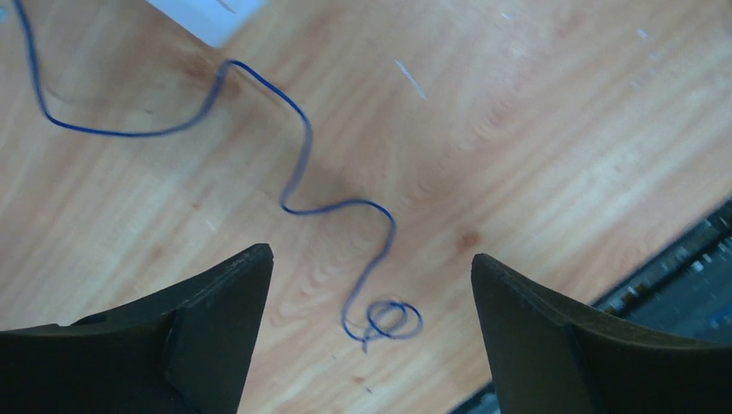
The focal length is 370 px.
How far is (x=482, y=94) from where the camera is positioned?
0.194m

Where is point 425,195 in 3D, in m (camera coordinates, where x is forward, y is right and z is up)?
(0.214, 0.031, 0.009)

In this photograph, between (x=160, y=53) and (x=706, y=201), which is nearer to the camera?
(x=160, y=53)

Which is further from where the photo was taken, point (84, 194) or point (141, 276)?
point (141, 276)

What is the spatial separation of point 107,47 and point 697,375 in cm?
21.6

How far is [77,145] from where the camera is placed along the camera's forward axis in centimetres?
17.7

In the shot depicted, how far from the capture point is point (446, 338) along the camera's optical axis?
0.266 m

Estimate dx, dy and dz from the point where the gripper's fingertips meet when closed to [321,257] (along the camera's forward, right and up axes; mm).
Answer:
(73, -30, -9)

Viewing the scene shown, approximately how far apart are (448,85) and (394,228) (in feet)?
0.276

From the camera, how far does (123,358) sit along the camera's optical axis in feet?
0.205

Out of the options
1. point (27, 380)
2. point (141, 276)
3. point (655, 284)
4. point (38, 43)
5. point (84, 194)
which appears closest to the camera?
point (27, 380)

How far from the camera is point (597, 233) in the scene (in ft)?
0.800

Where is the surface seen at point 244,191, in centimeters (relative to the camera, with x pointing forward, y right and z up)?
(19.8, -6.8, 1.0)

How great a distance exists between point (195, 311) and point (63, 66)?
14.9 centimetres

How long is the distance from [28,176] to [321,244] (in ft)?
0.487

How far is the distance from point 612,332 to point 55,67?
224 mm

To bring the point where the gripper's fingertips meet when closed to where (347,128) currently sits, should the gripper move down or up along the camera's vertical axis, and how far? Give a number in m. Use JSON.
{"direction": "up", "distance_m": 0.061}

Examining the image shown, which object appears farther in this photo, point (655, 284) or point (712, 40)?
point (655, 284)

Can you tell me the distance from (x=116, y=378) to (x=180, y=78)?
14.8 centimetres

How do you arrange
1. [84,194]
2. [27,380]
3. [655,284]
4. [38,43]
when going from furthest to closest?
[655,284], [84,194], [38,43], [27,380]

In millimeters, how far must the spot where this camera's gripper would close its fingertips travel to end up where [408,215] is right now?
74

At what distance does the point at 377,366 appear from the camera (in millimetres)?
269

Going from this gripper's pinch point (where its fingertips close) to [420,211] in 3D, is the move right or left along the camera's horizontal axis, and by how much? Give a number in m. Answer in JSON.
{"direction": "right", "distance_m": 0.029}

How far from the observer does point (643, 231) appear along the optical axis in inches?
9.80

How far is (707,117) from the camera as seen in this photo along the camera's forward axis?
0.715ft

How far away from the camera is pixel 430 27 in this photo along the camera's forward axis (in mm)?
176

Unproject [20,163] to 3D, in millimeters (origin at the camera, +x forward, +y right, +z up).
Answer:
(177, -169, 23)
